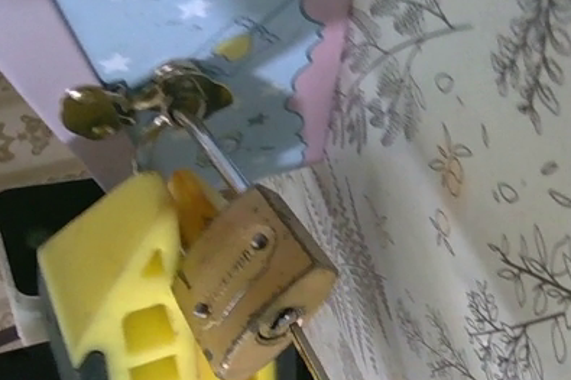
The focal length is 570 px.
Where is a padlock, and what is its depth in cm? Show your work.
Location: (250, 283)
Endpoints: (196, 337), (305, 228)
Size in pixels = √((305 - 196)² + (337 - 228)²) = 154 px
True size ≈ 3.1 cm
Depth = focal length · true size / size in pixels = 570 · 3.1 / 154 = 11.5 cm
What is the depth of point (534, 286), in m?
0.087
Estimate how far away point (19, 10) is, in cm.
10.5
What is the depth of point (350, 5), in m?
0.133
